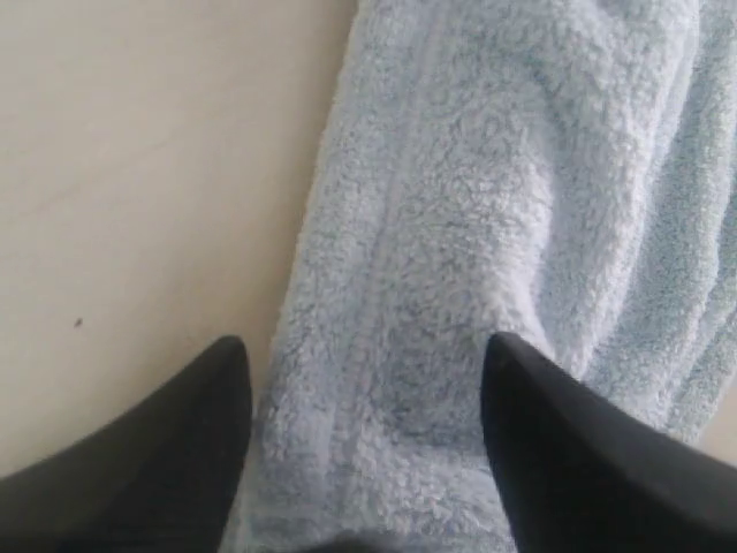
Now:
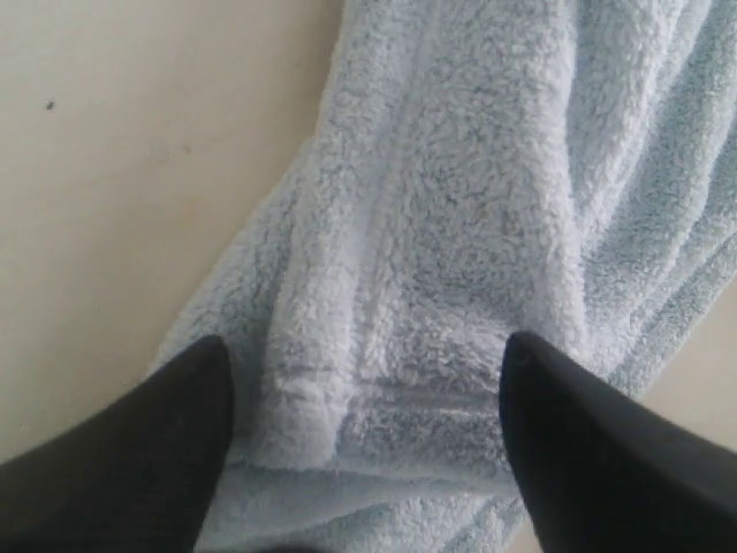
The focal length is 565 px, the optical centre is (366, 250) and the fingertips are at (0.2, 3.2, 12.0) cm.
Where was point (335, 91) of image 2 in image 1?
[309, 234]
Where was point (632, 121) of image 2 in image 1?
[625, 229]
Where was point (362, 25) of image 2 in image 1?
[333, 175]
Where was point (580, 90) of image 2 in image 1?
[569, 207]
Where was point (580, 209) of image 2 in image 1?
[586, 316]
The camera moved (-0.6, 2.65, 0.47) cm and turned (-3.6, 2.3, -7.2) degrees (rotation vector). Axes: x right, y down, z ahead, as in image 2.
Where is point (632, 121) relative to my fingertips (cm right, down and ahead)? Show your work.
In image 1: (625, 229)
Lens distortion: small
Corrected for the turn = (625, 229) rotated by (3.6, -2.3, 7.2) degrees = (601, 225)
Disparity in y = 225 - 121 = 104 px
Pixels from centre = 225 - 250 = -25 px
Depth = (focal length * move down - pixels from centre * move ahead) / disparity = (565 * 2.65 - (-25) * 0.47) / 104 = (1497.25 - (-11.75)) / 104 = 1509 / 104 = 14.5 cm
Right of the camera = (x - centre x) * depth / focal length = (632 - 366) * 14.5 / 565 = 6.8 cm
Down from the camera = (y - centre y) * depth / focal length = (121 - 250) * 14.5 / 565 = -3.3 cm
Offset = (right, down, depth) - fingertips = (6.8, -3.3, 14.5) - (0.2, 3.2, 12.0) = (6.6, -6.5, 2.5) cm
If I closed now, would that point be between the fingertips? no
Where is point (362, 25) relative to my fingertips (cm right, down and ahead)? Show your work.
In image 1: (333, 175)
Lens distortion: small
Corrected for the turn = (333, 175) rotated by (3.6, -2.3, 7.2) degrees = (322, 133)
Disparity in y = 133 - 25 = 108 px
Pixels from centre = 133 - 250 = -117 px
Depth = (focal length * move down - pixels from centre * move ahead) / disparity = (565 * 2.65 - (-117) * 0.47) / 108 = (1497.25 - (-54.99)) / 108 = 1552.24 / 108 = 14.4 cm
Right of the camera = (x - centre x) * depth / focal length = (362 - 366) * 14.4 / 565 = -0.1 cm
Down from the camera = (y - centre y) * depth / focal length = (25 - 250) * 14.4 / 565 = -5.7 cm
Offset = (right, down, depth) - fingertips = (-0.1, -5.7, 14.4) - (0.2, 3.2, 12.0) = (-0.3, -8.9, 2.4) cm
If I closed now, would that point be between the fingertips? no
